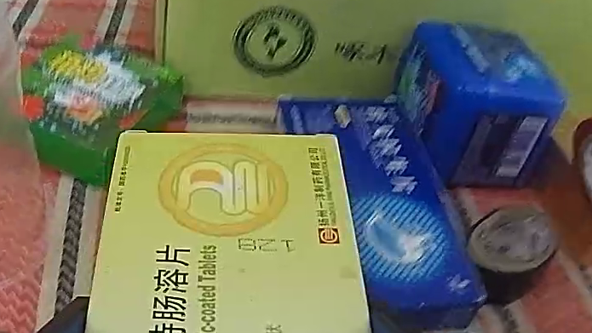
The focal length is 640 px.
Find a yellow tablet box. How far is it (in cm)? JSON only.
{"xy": [230, 303], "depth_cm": 13.3}
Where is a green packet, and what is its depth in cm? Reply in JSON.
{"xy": [98, 99], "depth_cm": 25.1}
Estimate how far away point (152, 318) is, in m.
0.132
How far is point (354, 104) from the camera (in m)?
0.268
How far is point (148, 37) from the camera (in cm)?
32.2
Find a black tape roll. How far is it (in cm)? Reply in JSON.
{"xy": [511, 252], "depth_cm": 21.3}
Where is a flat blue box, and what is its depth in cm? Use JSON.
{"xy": [383, 209], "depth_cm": 22.1}
